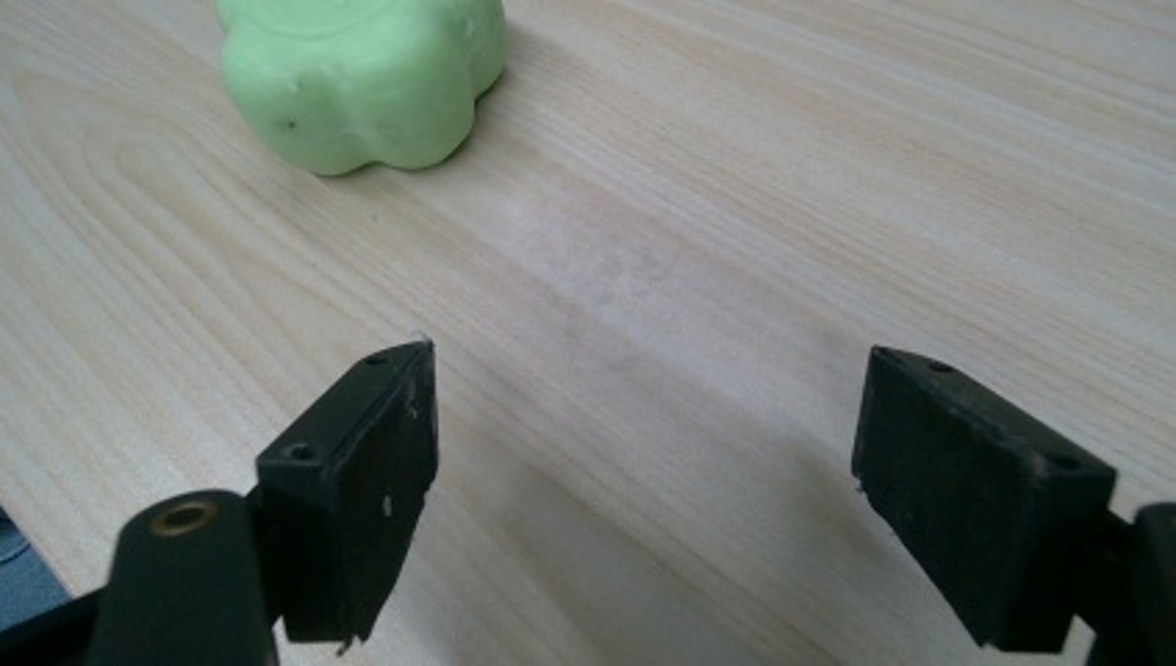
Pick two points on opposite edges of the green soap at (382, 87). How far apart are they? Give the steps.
True size ~ 5.6 cm
Opposite edges: (228, 87), (486, 87)
Size in pixels = 486 - 228 = 258 px
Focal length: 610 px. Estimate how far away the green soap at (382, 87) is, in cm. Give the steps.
Distance = focal length * true size / size in pixels = 610 * 5.6 / 258 = 13.2 cm
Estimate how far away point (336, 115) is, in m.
0.130
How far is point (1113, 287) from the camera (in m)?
0.122
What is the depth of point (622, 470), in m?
0.117
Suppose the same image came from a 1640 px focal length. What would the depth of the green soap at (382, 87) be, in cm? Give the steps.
Distance = focal length * true size / size in pixels = 1640 * 5.6 / 258 = 35.6 cm
